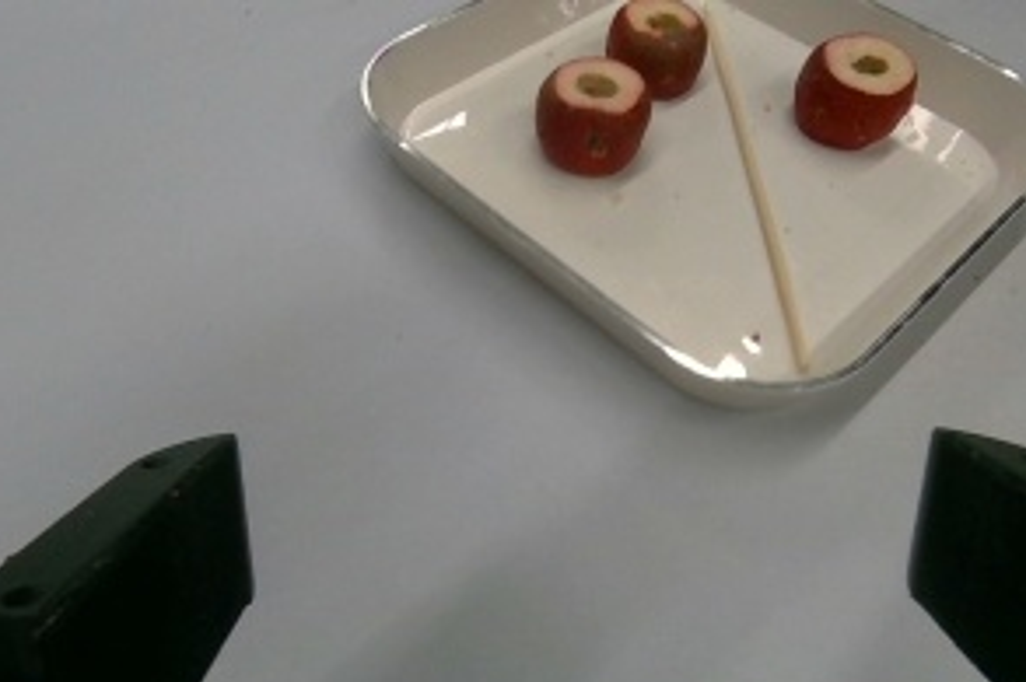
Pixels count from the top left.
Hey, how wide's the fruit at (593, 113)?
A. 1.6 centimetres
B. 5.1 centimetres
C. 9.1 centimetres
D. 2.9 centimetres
D
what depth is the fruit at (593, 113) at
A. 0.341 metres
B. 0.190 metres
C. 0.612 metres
B
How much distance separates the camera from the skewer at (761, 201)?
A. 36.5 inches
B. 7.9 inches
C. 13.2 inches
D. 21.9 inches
B
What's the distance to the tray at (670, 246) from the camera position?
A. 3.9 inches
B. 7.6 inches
B
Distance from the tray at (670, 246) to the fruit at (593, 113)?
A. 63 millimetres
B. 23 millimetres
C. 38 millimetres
C
